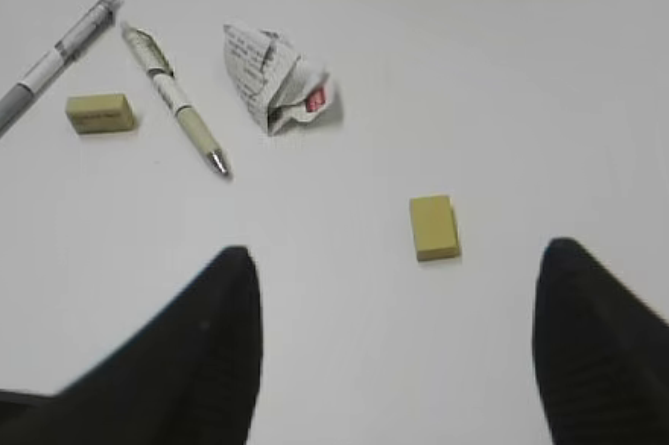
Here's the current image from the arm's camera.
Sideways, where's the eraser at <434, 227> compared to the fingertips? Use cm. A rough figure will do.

2 cm right

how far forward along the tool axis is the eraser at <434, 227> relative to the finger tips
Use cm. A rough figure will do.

23 cm

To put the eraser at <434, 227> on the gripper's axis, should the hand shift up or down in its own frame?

down

